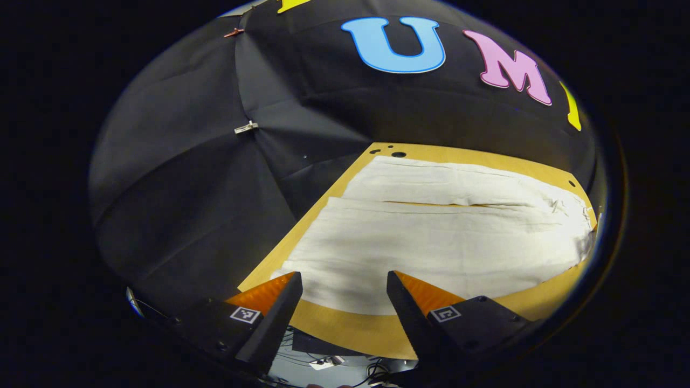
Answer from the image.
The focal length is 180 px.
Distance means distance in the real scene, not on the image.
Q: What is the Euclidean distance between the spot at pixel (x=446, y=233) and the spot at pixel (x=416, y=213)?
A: 7.2 centimeters.
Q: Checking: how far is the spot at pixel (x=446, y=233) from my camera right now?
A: 23.0 centimeters.
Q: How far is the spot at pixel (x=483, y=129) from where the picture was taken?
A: 42.3 centimeters.
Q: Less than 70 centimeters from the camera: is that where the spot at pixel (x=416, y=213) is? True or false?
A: True.
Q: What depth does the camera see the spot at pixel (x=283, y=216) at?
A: 77.6 centimeters.
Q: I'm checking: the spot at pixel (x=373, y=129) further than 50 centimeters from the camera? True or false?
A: True.
